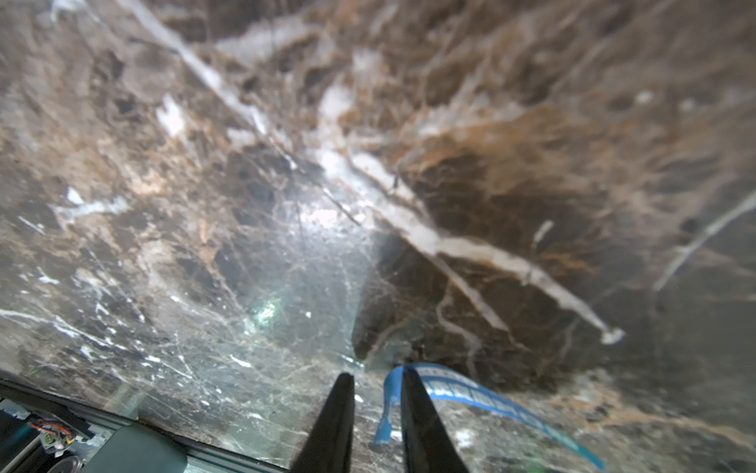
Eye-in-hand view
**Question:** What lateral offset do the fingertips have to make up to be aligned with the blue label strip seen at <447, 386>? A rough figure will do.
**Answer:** Right: 2cm.

